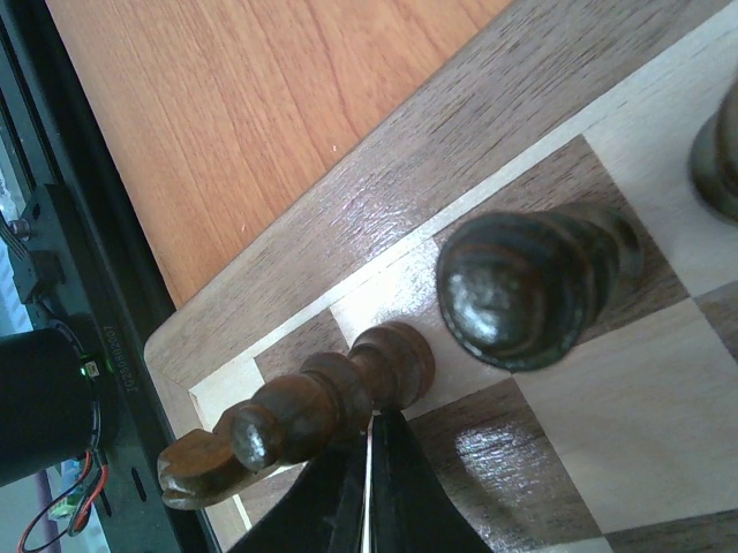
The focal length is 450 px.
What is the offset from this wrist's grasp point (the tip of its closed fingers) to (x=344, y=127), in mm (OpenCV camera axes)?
(-8, -75, 29)

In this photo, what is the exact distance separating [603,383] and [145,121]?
0.178 m

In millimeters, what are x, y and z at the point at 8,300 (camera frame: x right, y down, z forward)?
(-218, 15, 270)

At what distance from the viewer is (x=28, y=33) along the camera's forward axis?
0.230 meters

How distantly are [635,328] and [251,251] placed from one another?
3.38 inches

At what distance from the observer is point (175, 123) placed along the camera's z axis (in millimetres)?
164

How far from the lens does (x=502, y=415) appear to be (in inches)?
3.27

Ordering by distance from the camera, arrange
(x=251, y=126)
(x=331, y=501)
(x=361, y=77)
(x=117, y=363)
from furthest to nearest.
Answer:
(x=117, y=363) → (x=251, y=126) → (x=361, y=77) → (x=331, y=501)

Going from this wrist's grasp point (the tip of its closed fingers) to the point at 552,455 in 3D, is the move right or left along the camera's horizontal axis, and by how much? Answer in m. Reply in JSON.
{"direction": "right", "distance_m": 0.031}

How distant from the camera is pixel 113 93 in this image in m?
0.183

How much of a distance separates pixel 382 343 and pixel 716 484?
2.18 inches

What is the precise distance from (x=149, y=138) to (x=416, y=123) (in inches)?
5.17

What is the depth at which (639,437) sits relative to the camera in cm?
7.1

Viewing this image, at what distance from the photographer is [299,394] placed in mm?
67

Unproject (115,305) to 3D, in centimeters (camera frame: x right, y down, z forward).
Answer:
(-12.0, 1.4, 21.2)

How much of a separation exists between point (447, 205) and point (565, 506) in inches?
2.26

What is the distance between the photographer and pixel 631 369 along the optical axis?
7.0 cm

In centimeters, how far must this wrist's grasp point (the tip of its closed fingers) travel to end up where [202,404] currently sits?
6.4

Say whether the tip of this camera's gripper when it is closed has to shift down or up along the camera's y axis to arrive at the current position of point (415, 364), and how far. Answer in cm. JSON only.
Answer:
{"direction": "up", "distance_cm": 1.7}

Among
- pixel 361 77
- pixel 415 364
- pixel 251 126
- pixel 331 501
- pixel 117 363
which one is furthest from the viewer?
pixel 117 363

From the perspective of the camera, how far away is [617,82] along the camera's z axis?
0.067m

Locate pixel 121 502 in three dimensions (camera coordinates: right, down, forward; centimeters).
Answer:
(-11.6, 10.6, 20.9)

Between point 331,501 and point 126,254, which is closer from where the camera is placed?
point 331,501

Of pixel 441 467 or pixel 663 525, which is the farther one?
pixel 441 467

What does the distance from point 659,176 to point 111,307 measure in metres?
0.223

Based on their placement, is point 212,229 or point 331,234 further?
point 212,229

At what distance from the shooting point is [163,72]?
165 millimetres
